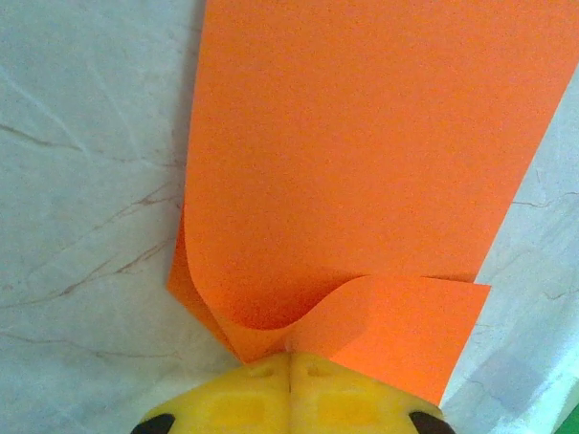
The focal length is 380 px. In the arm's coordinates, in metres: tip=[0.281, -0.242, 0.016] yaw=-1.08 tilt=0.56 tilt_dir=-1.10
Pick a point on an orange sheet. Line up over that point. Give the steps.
Orange sheet: pixel (366, 133)
Where the gripper would land: (284, 367)
Offset right in the picture ≈ 0.018 m
Offset up in the picture ≈ 0.057 m
Picture right, in the arm's axes = (cos(yaw), sin(yaw)) = (cos(-1.08), sin(-1.08)) = (0.471, -0.882)
Picture up, in the arm's axes = (-sin(yaw), cos(yaw)) = (0.882, 0.471)
Move = offset right × picture right + offset up × picture up = 0.018 × (0.471, -0.882) + 0.057 × (0.882, 0.471) = (0.059, 0.011) m
Target = tip + move = (0.281, -0.242) + (0.059, 0.011) = (0.340, -0.231) m
Length of the move = √(0.059² + 0.011²) = 0.060 m
Lined up already (within 0.02 m)? 0.060 ≥ 0.02, so no
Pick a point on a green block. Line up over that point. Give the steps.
Green block: pixel (576, 430)
Where the gripper would land: (284, 367)
Offset right in the picture ≈ 0.276 m
Offset up in the picture ≈ -0.218 m
Picture right, in the arm's axes = (cos(yaw), sin(yaw)) = (cos(-1.08), sin(-1.08)) = (0.471, -0.882)
Picture up, in the arm's axes = (-sin(yaw), cos(yaw)) = (0.882, 0.471)
Move = offset right × picture right + offset up × picture up = 0.276 × (0.471, -0.882) + (-0.218) × (0.882, 0.471) = (-0.062, -0.346) m
Target = tip + move = (0.281, -0.242) + (-0.062, -0.346) = (0.219, -0.588) m
Length of the move = √((-0.062)² + (-0.346)²) = 0.352 m
Lined up already (within 0.02 m)? 0.352 ≥ 0.02, so no
